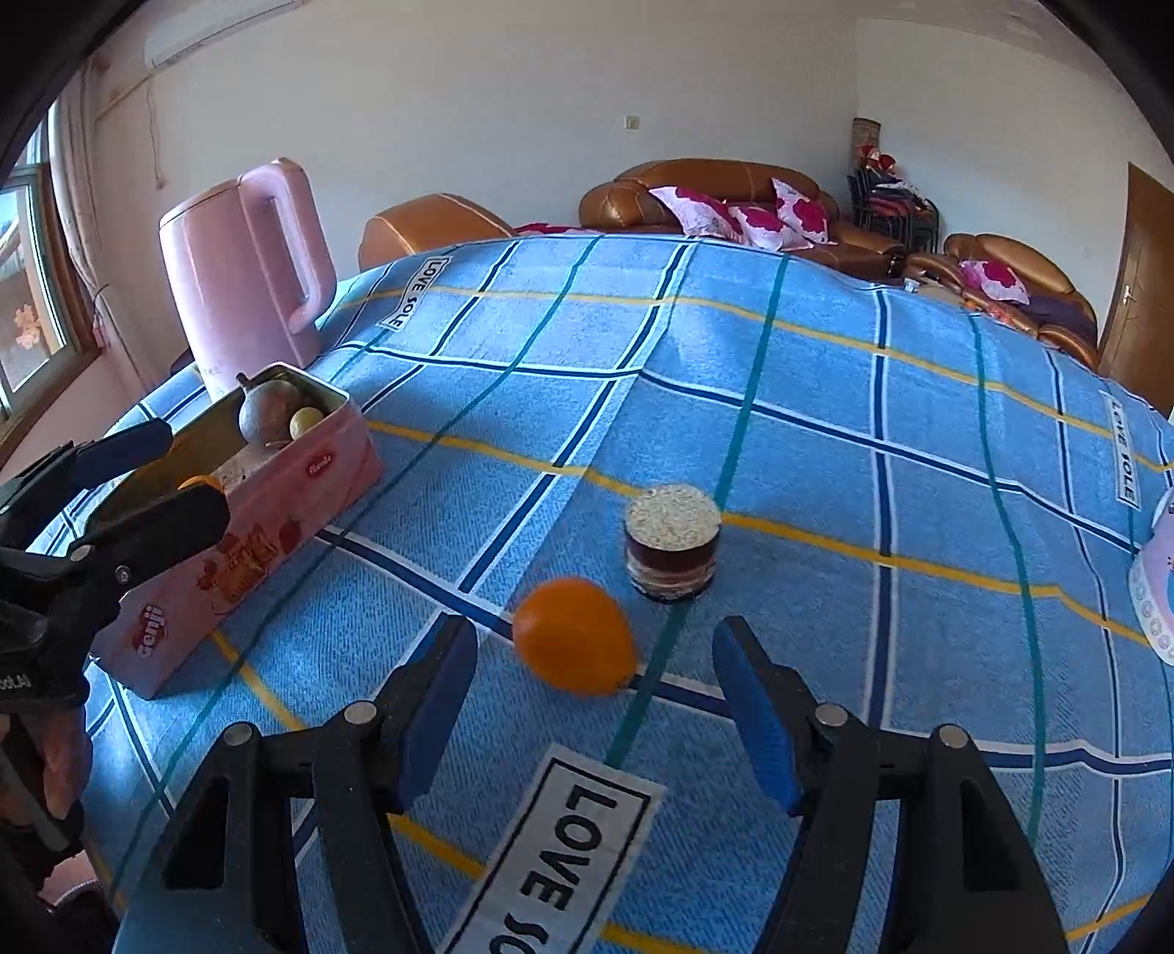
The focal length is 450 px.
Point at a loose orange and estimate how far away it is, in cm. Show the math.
Position in the image: (574, 646)
Edges: (530, 593), (625, 687)
Apparent span = sqrt((625 - 530)^2 + (687 - 593)^2) = 134 px
True span ≈ 4.0 cm
Distance from the camera = focal length * true span / apparent span = 450 * 4.0 / 134 = 13.4 cm
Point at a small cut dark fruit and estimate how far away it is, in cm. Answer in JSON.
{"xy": [671, 542], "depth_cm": 14.2}
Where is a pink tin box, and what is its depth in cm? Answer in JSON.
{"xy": [294, 508], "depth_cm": 18.1}
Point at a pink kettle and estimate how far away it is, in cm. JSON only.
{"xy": [246, 271], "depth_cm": 26.8}
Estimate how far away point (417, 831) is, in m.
0.102
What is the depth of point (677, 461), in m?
0.206
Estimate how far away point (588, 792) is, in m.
0.112
